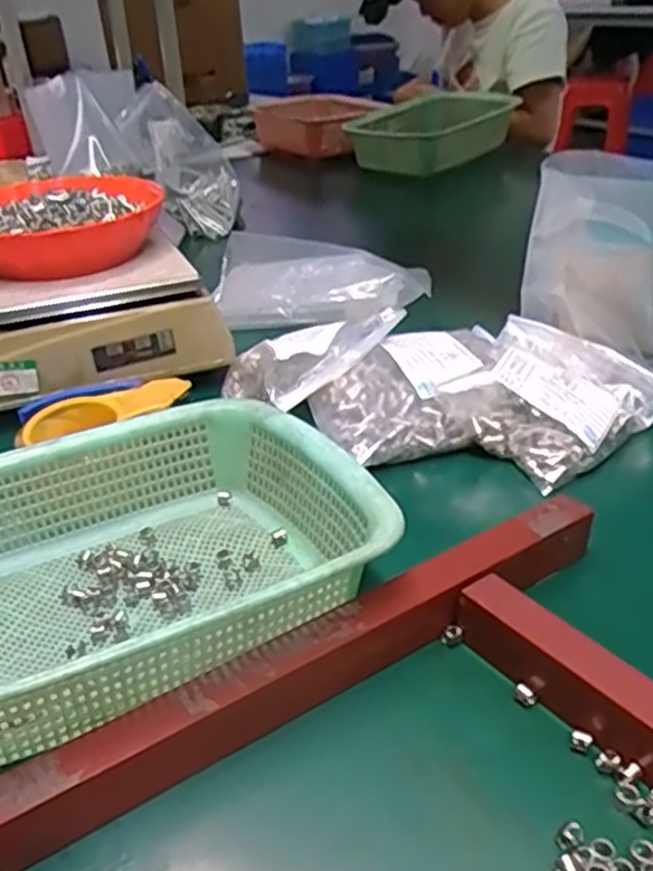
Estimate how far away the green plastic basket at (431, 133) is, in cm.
140.2
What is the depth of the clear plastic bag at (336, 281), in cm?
88.2
